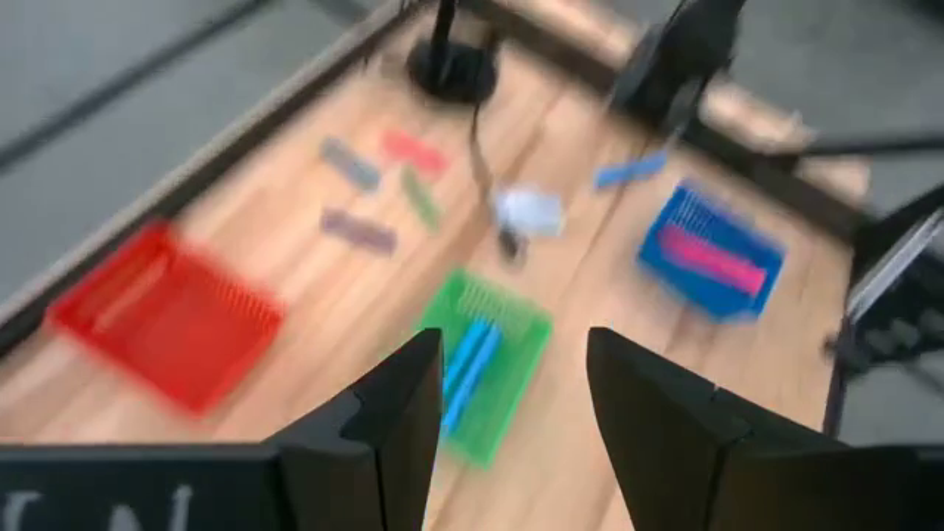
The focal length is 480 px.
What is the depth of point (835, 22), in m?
2.715
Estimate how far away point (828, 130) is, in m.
2.260
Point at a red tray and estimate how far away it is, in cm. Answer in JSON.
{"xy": [162, 314], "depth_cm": 44.8}
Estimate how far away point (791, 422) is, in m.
0.064
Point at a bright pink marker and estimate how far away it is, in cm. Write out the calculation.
Position in the image: (401, 146)
Endpoints: (383, 137), (444, 167)
Span in pixels = sqrt((444 - 383)^2 + (167 - 137)^2) = 68 px
Real span: about 8.5 cm
Distance = focal length * real span / span in pixels = 480 * 8.5 / 68 = 60.0 cm
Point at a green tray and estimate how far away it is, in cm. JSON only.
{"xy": [466, 300], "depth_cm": 49.7}
